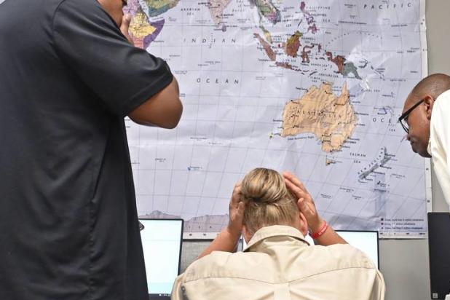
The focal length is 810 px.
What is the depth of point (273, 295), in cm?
200.0
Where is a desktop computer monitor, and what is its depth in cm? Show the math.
Pixel: (355, 241)
Edge pixels: (243, 238), (377, 244)
Size in pixels = sqrt((377 - 243)**2 + (244 - 238)**2) = 134 px
Physical size ~ 54.8 cm
Distance = focal length * physical size / size in pixels = 810 * 54.8 / 134 = 331.3 cm
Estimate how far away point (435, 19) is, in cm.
361.6
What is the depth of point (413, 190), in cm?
349.2
